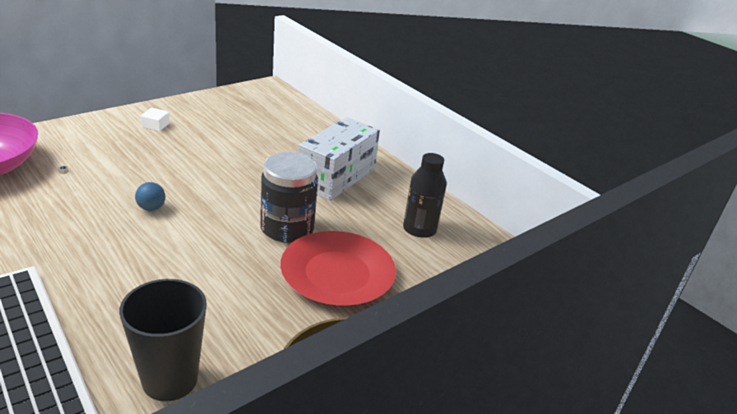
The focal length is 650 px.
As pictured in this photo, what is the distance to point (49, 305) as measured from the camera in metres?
0.706

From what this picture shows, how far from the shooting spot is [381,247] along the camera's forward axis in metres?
0.858

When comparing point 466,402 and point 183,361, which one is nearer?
point 466,402

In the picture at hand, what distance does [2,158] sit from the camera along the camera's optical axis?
3.118 ft

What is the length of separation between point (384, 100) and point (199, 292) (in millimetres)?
556

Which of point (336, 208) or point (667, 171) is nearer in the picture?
point (667, 171)

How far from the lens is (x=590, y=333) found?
0.631 meters

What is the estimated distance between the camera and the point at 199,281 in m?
0.785

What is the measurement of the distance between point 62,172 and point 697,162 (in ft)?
2.696

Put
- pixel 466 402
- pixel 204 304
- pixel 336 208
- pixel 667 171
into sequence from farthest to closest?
pixel 336 208
pixel 204 304
pixel 667 171
pixel 466 402

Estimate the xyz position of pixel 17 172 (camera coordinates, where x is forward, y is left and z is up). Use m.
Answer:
(0.931, 0.504, 0.049)

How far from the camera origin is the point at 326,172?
0.939 meters

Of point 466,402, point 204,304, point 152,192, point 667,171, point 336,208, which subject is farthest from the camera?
point 336,208

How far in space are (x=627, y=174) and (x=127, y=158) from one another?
224.4cm

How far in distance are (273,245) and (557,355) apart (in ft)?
1.339

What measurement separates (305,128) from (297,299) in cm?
44.2

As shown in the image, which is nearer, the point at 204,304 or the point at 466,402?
the point at 466,402

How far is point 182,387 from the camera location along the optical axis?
0.632 m

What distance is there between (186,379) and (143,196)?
1.059 feet

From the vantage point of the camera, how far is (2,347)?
25.52 inches

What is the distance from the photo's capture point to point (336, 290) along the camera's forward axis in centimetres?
79.4

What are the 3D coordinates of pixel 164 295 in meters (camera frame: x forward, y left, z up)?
(0.638, 0.201, -0.087)

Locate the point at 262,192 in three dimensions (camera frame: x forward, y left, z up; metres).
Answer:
(0.839, 0.137, 0.019)
